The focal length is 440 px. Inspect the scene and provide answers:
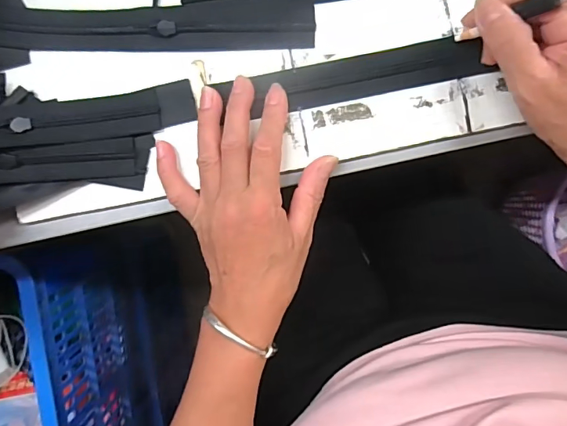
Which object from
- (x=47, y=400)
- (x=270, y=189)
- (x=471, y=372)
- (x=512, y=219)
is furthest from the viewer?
(x=512, y=219)

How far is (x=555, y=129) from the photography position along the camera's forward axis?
271mm

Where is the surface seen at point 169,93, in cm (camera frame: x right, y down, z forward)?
(-8.3, -8.8, 31.3)

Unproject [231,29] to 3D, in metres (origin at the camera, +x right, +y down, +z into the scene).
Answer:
(-0.038, -0.134, 0.310)

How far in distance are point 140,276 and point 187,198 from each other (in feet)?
1.64

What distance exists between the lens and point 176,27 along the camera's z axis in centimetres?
30.6

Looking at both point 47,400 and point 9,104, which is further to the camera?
point 47,400

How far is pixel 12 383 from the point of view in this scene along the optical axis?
662 mm

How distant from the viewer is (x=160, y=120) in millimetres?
314

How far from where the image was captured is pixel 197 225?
320mm

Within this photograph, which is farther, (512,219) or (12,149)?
(512,219)

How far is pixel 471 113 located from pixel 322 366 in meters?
0.25

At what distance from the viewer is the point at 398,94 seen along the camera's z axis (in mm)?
315

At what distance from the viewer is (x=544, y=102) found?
0.26m

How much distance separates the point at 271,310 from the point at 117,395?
0.49 m

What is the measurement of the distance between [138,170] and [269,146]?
0.10m

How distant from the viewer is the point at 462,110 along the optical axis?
31.4cm

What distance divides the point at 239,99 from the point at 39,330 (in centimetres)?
36.3

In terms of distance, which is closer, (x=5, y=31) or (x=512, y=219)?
(x=5, y=31)

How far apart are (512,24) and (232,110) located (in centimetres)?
17.6

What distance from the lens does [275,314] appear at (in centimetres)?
31.4

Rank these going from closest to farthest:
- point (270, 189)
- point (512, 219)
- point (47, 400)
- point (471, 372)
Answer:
point (270, 189) < point (471, 372) < point (47, 400) < point (512, 219)

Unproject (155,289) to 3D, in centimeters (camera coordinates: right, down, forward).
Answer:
(-22.5, 13.1, 77.7)
